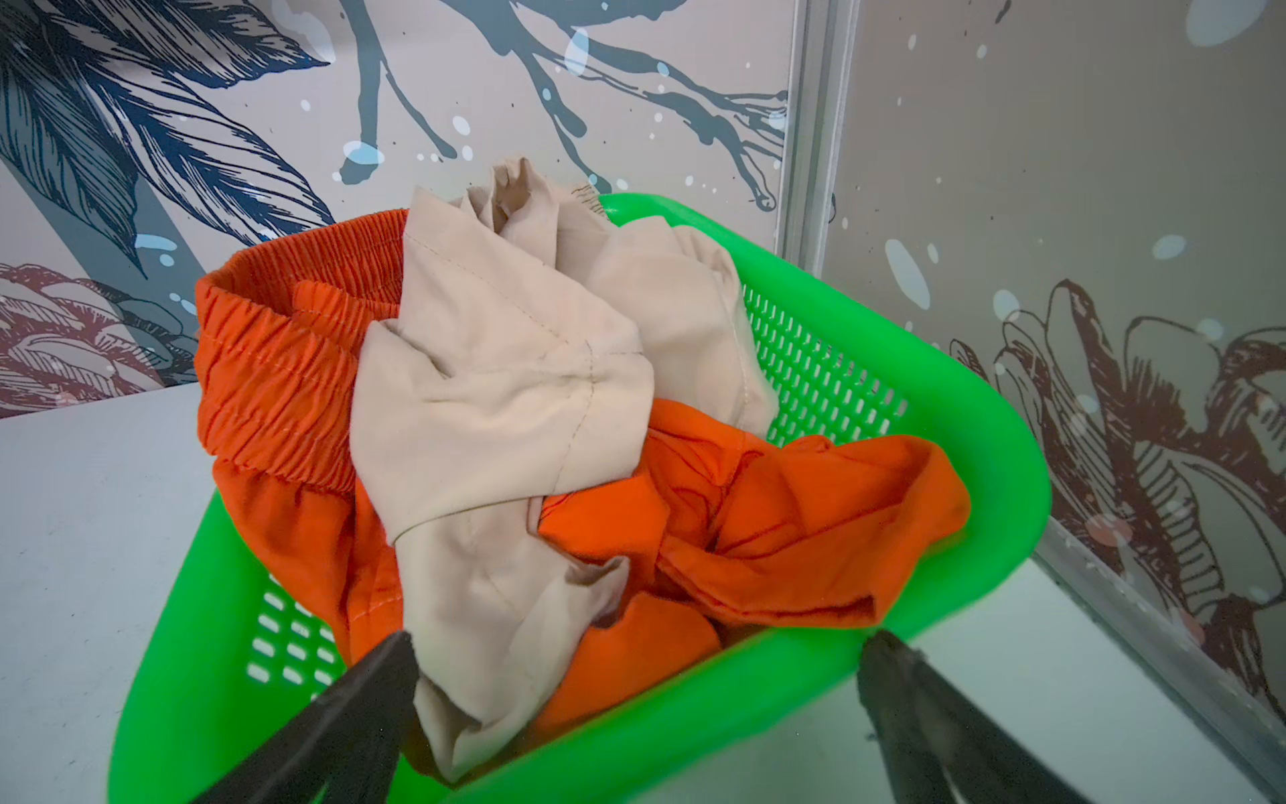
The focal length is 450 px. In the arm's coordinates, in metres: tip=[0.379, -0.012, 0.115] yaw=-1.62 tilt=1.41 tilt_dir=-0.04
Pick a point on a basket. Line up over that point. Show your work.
Basket: at (243, 657)
Where the gripper would land: (639, 689)
Offset right in the picture: about -0.107 m
Offset up in the picture: about 0.014 m
Picture right, in the arm's axes = (cos(yaw), sin(yaw)) = (cos(-1.62), sin(-1.62)) = (-0.049, -0.999)
Picture up, in the arm's axes = (-sin(yaw), cos(yaw)) = (0.999, -0.049)
Move = offset right * picture right + offset up * picture up = -0.107 * (-0.049, -0.999) + 0.014 * (0.999, -0.049) = (0.019, 0.106) m
Target = tip + move = (0.379, -0.012) + (0.019, 0.106) = (0.398, 0.094) m
Distance to move = sqrt(0.019^2 + 0.106^2) = 0.108 m
Lined up before the move (within 0.02 m)? 0.108 >= 0.02, so no
